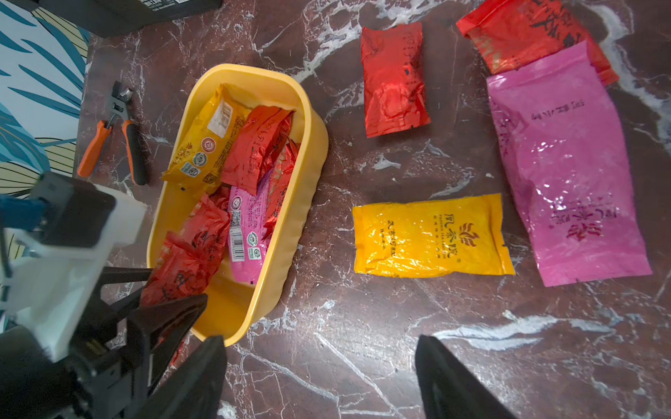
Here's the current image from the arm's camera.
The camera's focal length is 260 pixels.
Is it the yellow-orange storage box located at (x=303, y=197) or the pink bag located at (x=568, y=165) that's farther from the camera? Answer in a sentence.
Comparing how far the yellow-orange storage box located at (x=303, y=197) and the pink bag located at (x=568, y=165) are from the camera, the farther is the yellow-orange storage box.

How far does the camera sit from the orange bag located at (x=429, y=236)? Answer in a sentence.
In camera coordinates, the orange bag located at (x=429, y=236) has a depth of 201 millimeters.

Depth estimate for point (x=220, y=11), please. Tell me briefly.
The camera sees point (x=220, y=11) at a depth of 351 millimeters.

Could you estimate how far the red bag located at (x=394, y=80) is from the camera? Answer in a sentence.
The red bag located at (x=394, y=80) has a depth from the camera of 219 millimeters.

